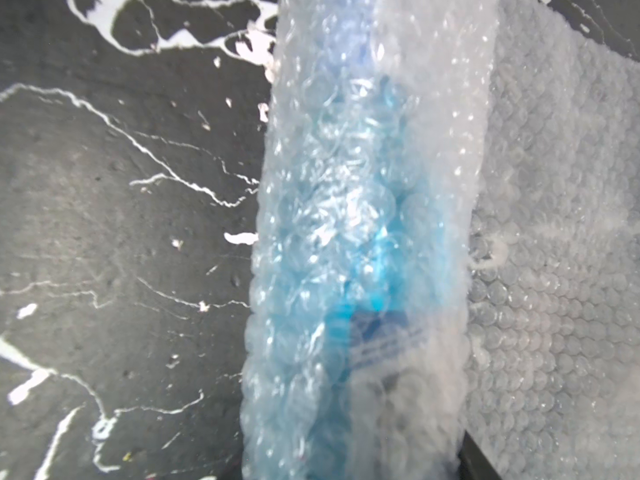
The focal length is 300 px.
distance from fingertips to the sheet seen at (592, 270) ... 14.7 centimeters
